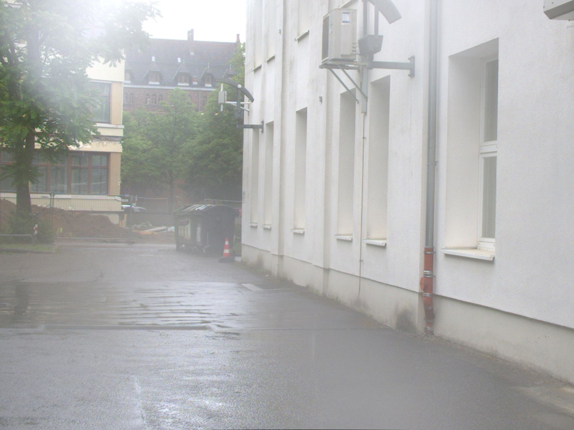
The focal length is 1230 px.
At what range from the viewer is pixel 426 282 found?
591 inches

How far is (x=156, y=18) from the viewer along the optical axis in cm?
4387

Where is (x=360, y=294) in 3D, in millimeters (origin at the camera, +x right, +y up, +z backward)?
(1103, -1197, -18570)

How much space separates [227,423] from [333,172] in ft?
37.6

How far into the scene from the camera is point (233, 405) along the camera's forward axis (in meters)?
9.78

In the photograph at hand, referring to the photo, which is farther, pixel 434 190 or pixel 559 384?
pixel 434 190

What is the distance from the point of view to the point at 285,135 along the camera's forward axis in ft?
89.4

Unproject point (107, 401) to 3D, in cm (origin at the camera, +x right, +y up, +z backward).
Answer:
(-142, -147, -970)

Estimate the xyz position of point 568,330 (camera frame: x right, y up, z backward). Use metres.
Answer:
(2.53, -1.04, -11.04)

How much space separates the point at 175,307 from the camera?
61.8ft

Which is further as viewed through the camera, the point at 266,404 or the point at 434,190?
the point at 434,190

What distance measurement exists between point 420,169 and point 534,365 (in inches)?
162

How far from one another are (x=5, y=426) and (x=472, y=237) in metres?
7.32

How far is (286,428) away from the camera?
891 centimetres

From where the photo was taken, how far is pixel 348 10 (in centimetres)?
1985

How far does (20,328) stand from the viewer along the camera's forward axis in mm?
15425

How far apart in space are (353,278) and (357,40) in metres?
3.83

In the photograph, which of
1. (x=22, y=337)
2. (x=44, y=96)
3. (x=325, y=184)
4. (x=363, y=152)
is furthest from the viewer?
(x=44, y=96)

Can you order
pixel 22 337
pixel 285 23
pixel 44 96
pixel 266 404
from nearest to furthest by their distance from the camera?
pixel 266 404, pixel 22 337, pixel 285 23, pixel 44 96

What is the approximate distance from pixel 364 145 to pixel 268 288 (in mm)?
4214

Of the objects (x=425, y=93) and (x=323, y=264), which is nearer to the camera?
(x=425, y=93)

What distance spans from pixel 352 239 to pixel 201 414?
9.92m

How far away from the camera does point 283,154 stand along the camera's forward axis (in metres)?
25.3
